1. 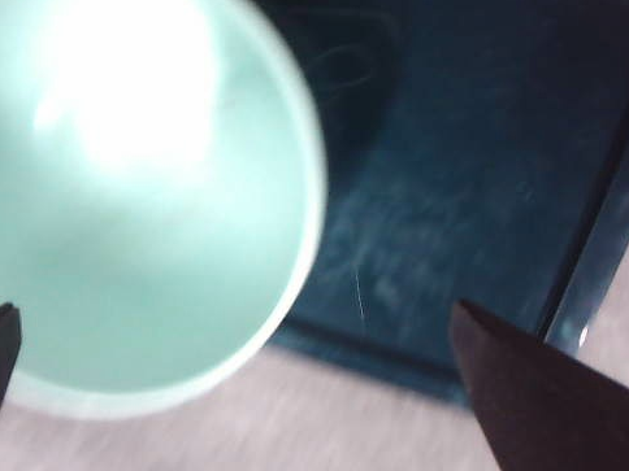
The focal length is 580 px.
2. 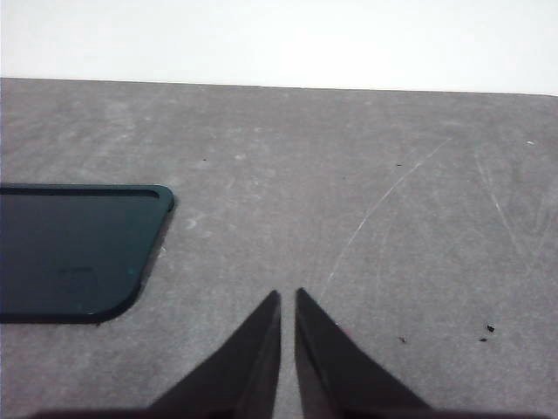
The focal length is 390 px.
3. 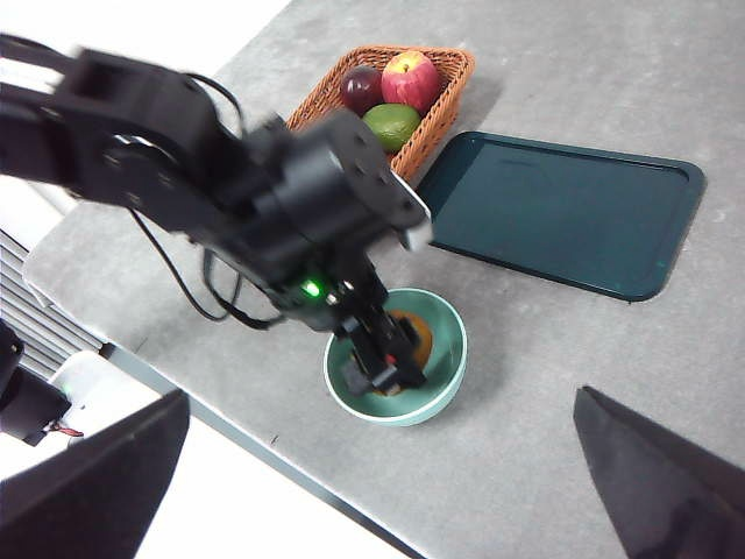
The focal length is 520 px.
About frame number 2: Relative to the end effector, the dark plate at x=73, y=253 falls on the left.
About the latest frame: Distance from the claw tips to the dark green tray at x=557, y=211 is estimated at 44 centimeters.
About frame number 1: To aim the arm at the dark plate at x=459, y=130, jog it 7 centimeters to the right and 2 centimeters up.
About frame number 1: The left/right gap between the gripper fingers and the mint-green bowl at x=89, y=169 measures 5 centimeters to the left.
